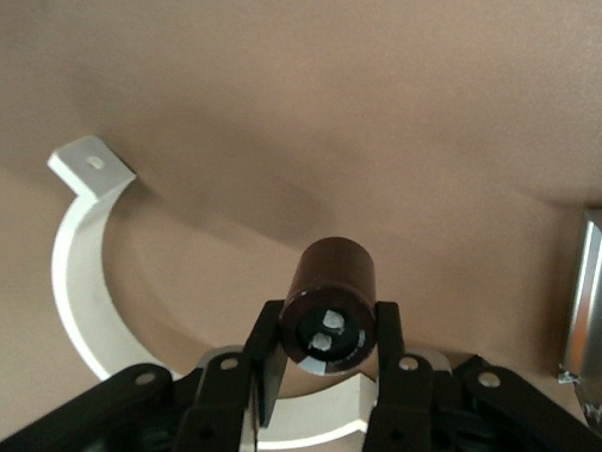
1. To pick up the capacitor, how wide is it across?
My estimate is 2.8 cm.
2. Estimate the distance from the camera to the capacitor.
I'd say 14.2 cm.
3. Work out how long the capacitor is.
4.8 cm, roughly.
